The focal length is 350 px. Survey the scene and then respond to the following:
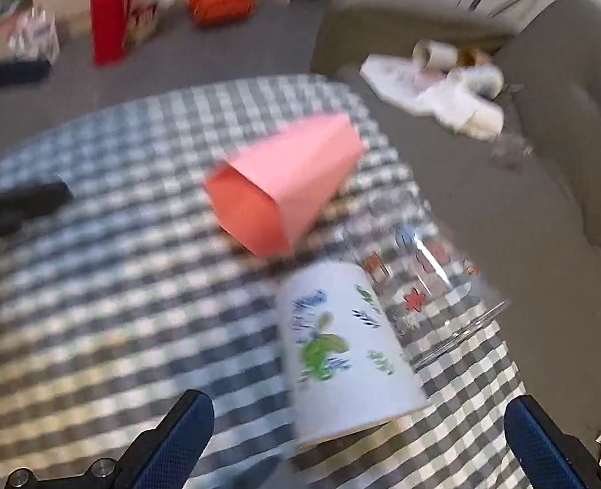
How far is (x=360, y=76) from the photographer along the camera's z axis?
28.60 inches

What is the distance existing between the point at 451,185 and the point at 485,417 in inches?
19.21

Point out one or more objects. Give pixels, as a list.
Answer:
- clear printed glass [423, 281]

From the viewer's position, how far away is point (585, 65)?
591 mm

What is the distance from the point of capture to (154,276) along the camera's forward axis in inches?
8.11

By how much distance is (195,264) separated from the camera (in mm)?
216

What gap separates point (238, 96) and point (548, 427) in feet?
1.03

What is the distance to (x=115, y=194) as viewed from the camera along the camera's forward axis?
226mm

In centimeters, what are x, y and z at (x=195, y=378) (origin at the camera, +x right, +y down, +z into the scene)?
(-6.2, 7.3, 18.3)

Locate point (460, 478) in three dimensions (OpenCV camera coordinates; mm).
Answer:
(102, 153, 175)

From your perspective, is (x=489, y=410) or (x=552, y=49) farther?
(x=552, y=49)

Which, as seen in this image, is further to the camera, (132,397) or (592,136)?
(592,136)

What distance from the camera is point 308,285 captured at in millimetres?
170

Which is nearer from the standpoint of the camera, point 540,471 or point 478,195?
point 540,471

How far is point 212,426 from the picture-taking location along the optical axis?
10.1 centimetres

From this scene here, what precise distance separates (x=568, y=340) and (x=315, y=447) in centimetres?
59.3

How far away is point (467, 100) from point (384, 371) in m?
0.74

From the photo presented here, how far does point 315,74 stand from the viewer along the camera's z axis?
2.722ft
